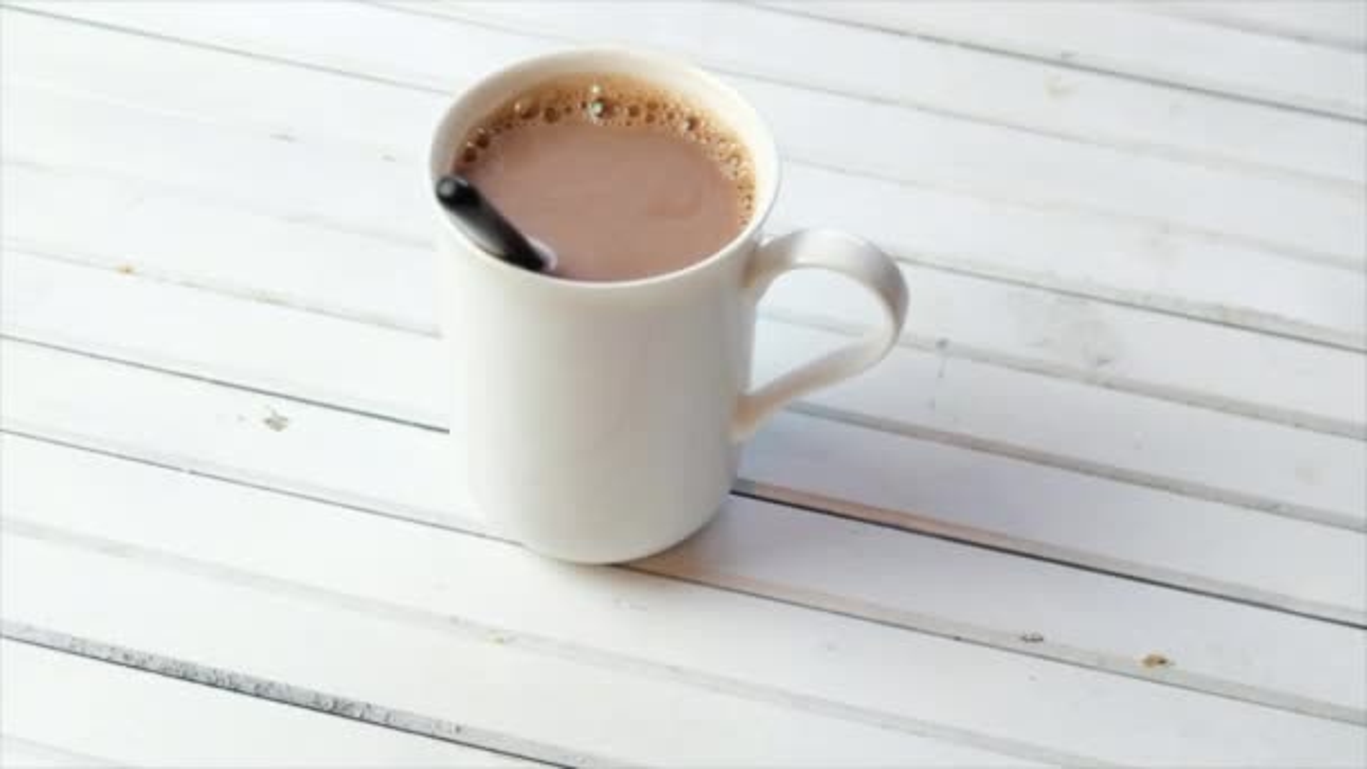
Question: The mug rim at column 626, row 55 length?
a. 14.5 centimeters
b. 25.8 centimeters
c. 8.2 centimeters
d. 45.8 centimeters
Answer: c

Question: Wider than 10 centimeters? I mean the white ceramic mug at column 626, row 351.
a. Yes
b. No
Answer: b

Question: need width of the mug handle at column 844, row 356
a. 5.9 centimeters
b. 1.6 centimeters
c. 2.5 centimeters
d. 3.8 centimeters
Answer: d

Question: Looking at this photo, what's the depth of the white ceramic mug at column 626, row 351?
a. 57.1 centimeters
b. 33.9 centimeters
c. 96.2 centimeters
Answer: a

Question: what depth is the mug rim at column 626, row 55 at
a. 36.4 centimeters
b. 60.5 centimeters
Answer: b

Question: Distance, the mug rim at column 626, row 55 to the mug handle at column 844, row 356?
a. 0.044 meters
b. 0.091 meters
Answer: b

